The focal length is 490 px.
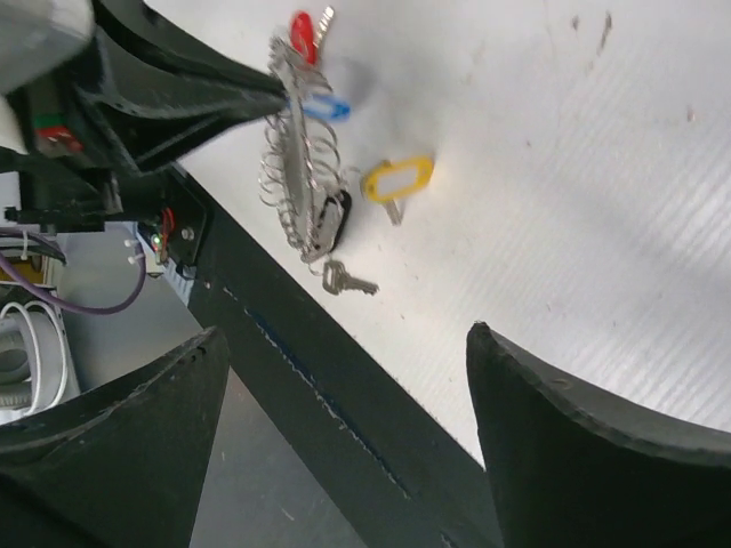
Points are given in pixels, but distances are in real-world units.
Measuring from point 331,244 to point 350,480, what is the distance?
17.8 centimetres

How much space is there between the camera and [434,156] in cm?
30.2

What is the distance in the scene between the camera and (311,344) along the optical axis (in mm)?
391

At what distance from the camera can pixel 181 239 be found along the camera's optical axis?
1.646ft

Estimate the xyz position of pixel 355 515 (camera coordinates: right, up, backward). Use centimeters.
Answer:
(-0.7, -18.3, -36.9)

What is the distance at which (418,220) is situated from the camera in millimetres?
314

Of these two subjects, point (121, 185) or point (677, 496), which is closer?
point (677, 496)

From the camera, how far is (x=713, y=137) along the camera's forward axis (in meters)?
0.212

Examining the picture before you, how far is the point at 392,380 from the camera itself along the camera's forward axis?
337 mm

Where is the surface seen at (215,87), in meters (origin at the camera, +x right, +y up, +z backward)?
(-0.062, 0.077, -0.202)

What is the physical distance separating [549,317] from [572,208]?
5.8 cm

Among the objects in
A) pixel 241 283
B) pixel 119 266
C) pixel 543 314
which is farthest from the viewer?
pixel 119 266

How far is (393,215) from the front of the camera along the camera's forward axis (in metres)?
0.326

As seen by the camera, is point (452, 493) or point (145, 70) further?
point (452, 493)

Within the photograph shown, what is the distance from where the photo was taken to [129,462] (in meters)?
0.081

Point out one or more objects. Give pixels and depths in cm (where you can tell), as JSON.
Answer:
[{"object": "keyring", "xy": [297, 172]}, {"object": "blue tag", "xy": [328, 109], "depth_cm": 35.0}]

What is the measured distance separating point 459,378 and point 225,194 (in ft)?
0.906

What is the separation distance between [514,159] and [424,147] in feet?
0.196
